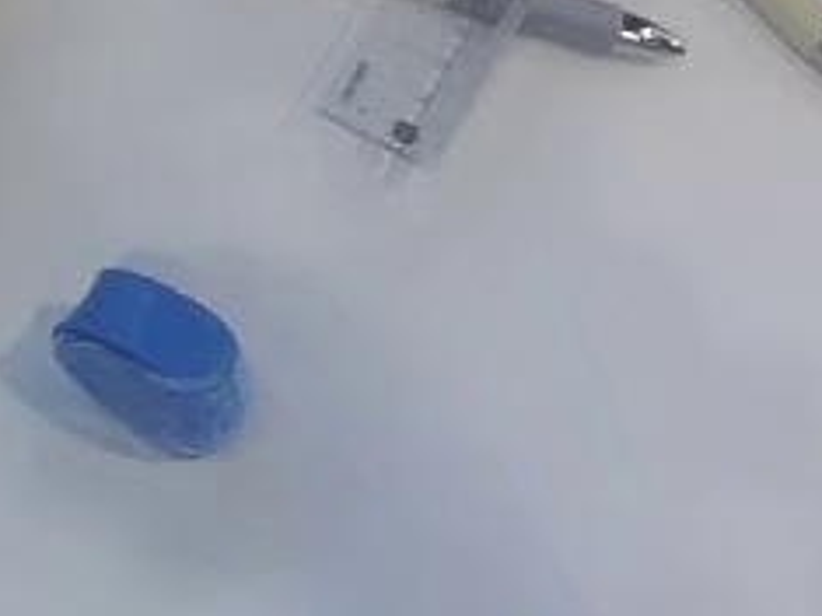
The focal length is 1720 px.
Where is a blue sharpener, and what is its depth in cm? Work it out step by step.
Pixel: (145, 348)
Edge pixels: (85, 299), (235, 424)
Size in the image = sqrt((235 - 85)^2 + (424 - 299)^2) = 195 px
True size: about 3.9 cm
Distance from the camera = focal length * true size / size in the image = 1720 * 3.9 / 195 = 34.4 cm
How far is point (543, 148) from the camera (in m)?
0.392
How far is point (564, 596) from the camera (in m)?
0.357
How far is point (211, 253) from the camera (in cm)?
37.4
